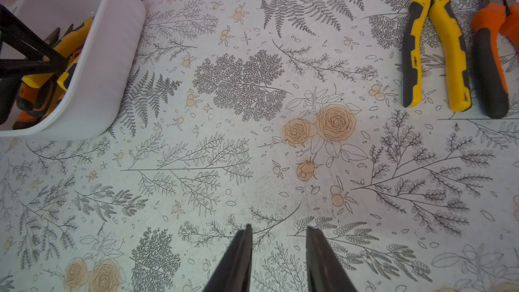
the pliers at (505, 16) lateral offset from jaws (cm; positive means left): -22
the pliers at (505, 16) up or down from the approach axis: up
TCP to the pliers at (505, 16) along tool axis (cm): 15
